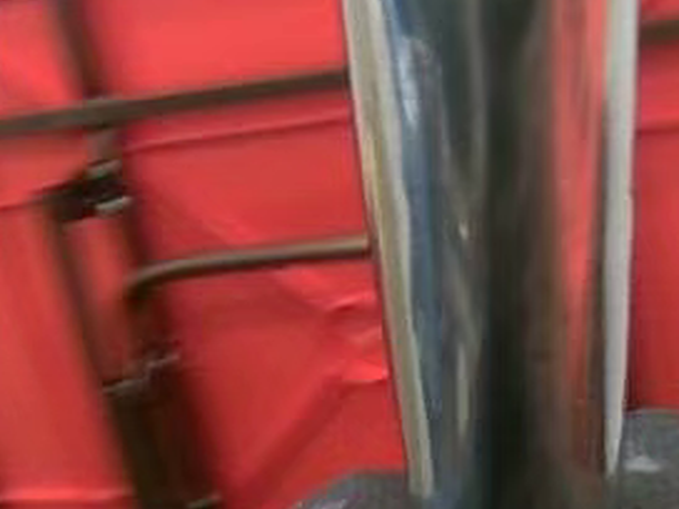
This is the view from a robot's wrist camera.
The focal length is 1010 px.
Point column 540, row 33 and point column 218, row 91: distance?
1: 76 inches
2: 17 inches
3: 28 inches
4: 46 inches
3
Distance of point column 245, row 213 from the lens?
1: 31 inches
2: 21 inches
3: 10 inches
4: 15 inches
1
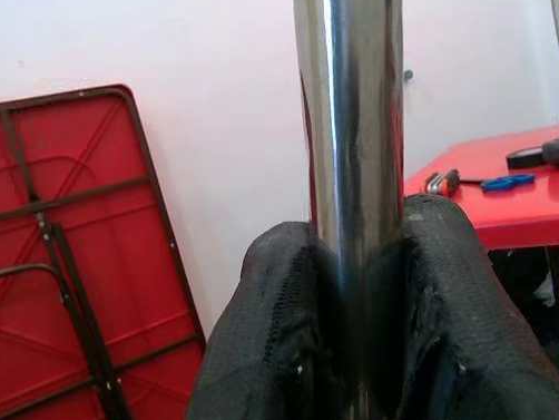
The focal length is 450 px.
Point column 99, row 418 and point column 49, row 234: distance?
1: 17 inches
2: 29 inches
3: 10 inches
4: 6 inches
1
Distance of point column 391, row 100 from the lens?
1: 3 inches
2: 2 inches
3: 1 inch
1
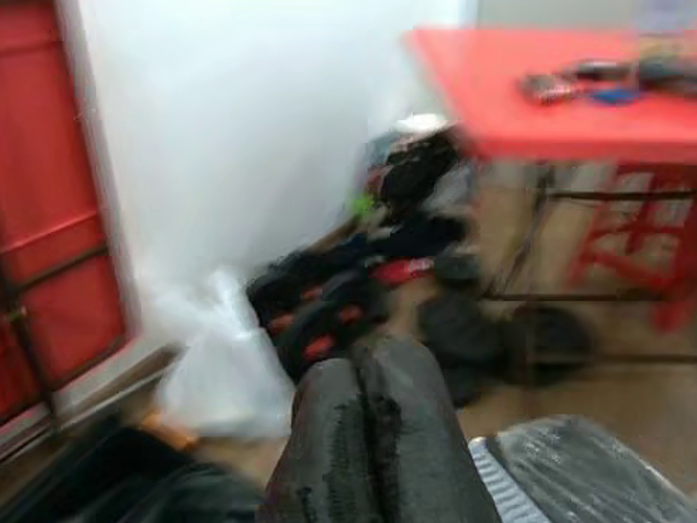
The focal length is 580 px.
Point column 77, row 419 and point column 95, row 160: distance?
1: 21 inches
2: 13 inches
1
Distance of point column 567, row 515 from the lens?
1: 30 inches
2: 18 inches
2
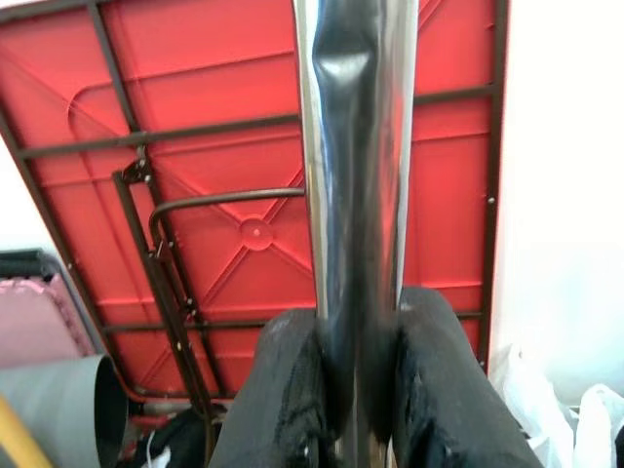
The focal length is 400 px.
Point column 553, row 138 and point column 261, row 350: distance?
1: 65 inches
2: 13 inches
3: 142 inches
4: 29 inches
4
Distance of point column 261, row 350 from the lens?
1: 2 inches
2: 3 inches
2
